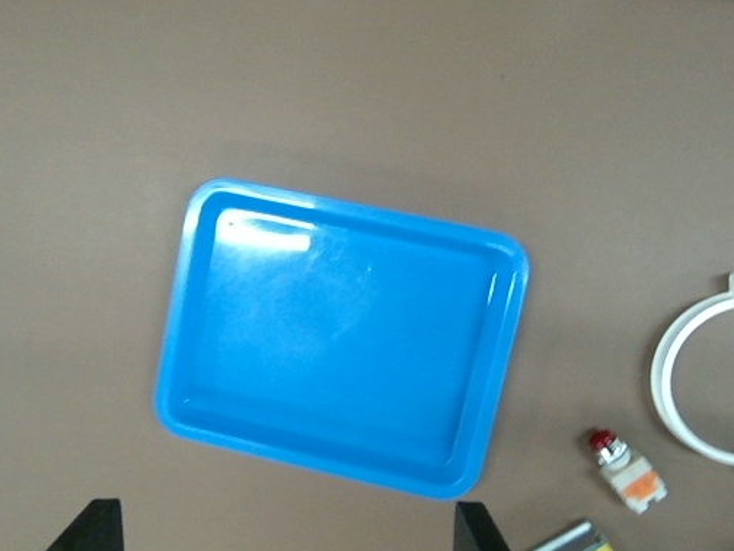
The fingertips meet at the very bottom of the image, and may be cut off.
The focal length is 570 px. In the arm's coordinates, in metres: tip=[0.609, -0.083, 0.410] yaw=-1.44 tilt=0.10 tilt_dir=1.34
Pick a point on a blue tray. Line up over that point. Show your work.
Blue tray: pixel (340, 335)
Where the gripper would land: (353, 359)
Offset right in the picture: about -0.014 m
Offset up in the picture: about 0.024 m
Picture right, in the arm's axes = (cos(yaw), sin(yaw)) = (cos(-1.44), sin(-1.44)) = (0.130, -0.991)
Picture up, in the arm's axes = (-sin(yaw), cos(yaw)) = (0.991, 0.130)
Move = offset right * picture right + offset up * picture up = -0.014 * (0.130, -0.991) + 0.024 * (0.991, 0.130) = (0.022, 0.017) m
Target = tip + move = (0.609, -0.083) + (0.022, 0.017) = (0.631, -0.066) m
Length of the move = sqrt(0.022^2 + 0.017^2) = 0.028 m
Lined up before the move (within 0.02 m)? 0.028 >= 0.02, so no
